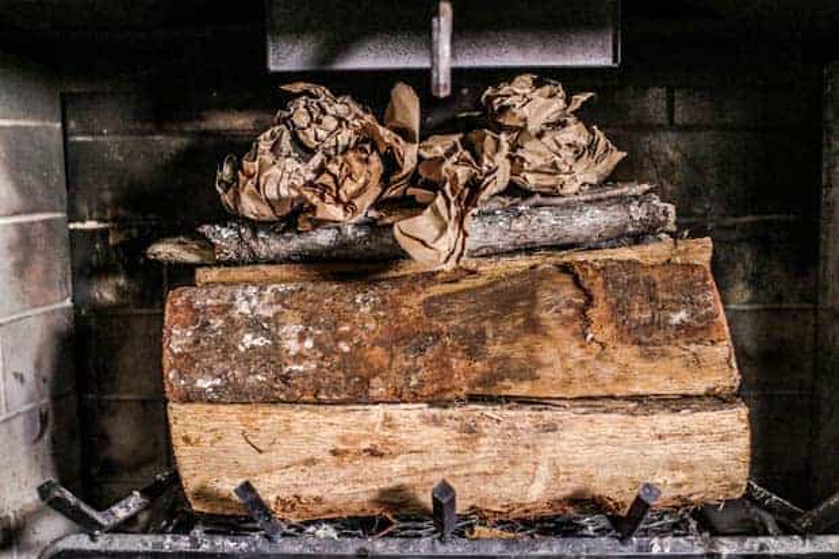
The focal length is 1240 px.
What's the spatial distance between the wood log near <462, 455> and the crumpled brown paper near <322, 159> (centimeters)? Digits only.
23.2
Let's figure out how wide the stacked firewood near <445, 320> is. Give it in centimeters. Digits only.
39.4
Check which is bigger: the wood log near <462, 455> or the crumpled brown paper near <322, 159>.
wood log
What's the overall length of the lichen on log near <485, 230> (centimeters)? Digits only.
38.9
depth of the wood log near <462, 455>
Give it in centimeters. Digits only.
86.4
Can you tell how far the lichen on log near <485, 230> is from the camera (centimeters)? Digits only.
90.6
